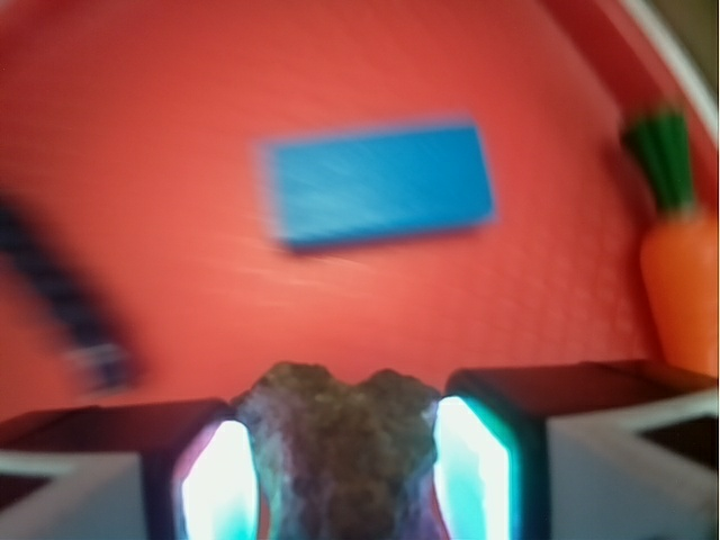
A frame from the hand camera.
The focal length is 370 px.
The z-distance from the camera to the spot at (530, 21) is 12.0 cm.
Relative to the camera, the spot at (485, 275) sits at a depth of 11.7 cm.
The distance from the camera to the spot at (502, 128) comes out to 11.9 cm.
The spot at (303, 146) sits 10.4 cm from the camera.
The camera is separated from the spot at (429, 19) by 11.9 cm.
